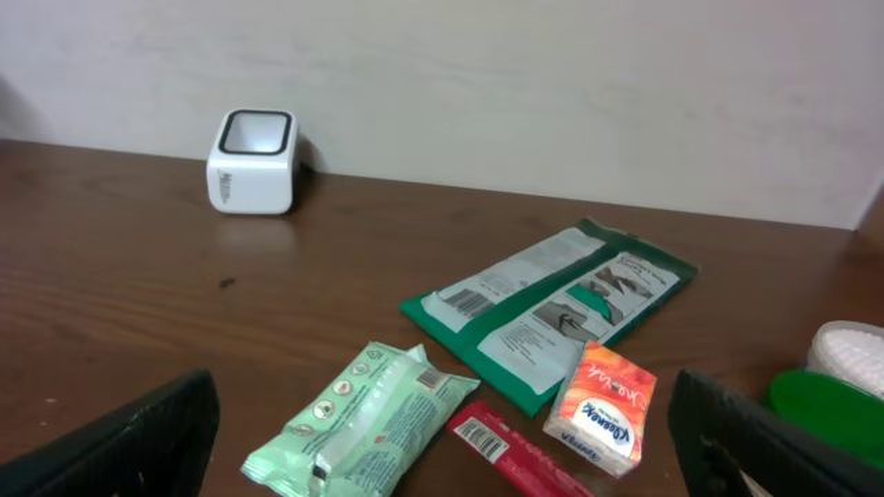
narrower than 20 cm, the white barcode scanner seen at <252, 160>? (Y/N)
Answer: Y
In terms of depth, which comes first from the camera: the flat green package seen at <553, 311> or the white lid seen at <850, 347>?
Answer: the white lid
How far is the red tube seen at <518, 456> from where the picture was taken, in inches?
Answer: 10 in
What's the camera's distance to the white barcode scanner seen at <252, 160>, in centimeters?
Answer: 48 cm
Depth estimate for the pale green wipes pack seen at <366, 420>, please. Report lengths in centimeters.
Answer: 26 cm
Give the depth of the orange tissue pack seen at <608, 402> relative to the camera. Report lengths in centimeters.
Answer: 27 cm
